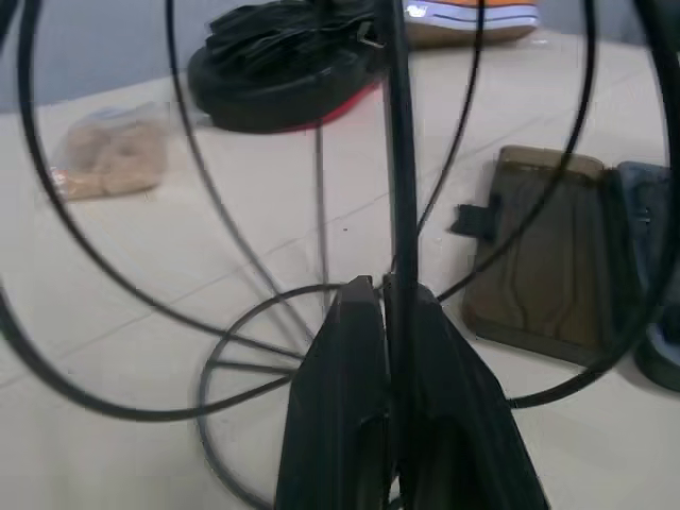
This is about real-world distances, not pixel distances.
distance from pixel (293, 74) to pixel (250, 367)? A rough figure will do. Around 30 cm.
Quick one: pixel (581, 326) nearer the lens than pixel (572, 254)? yes
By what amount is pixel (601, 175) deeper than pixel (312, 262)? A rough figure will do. Roughly 6 cm farther from the camera.
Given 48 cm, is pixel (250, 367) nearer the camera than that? yes
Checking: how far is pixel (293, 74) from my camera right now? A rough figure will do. Roughly 41 cm.
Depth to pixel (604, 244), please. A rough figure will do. That's 27 cm.
